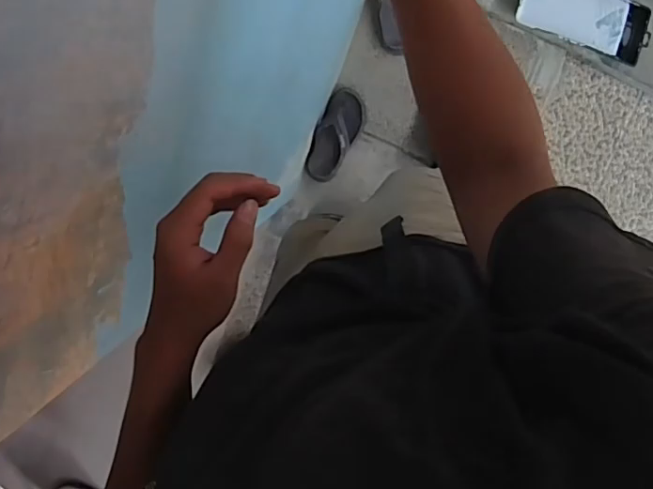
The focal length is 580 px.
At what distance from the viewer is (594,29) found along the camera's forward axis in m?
1.198

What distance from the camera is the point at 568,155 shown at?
4.489ft

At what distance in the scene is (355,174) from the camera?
4.983ft

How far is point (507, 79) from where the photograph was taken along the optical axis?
39.9 centimetres

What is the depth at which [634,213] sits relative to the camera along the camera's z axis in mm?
1381

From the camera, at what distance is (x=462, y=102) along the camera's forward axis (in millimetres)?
412

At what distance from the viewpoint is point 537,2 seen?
119.7 cm

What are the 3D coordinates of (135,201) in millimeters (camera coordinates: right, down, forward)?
(-241, -52, 703)

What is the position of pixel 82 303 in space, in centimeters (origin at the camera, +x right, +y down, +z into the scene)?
(-29.8, 7.8, 66.7)

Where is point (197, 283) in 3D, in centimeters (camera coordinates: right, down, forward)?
(-9.2, 2.9, 41.0)

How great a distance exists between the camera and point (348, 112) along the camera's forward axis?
56.62 inches

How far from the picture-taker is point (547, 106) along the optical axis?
1.324 meters
